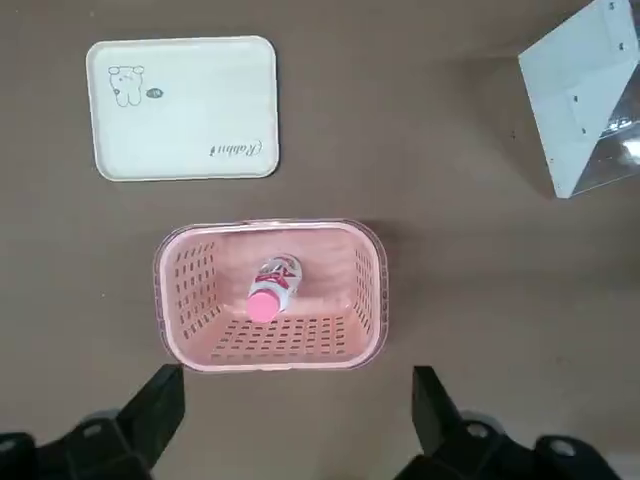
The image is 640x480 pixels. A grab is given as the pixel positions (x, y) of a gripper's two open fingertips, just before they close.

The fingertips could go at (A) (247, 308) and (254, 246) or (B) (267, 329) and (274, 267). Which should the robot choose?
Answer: B

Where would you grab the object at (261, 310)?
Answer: [[235, 288], [301, 303]]

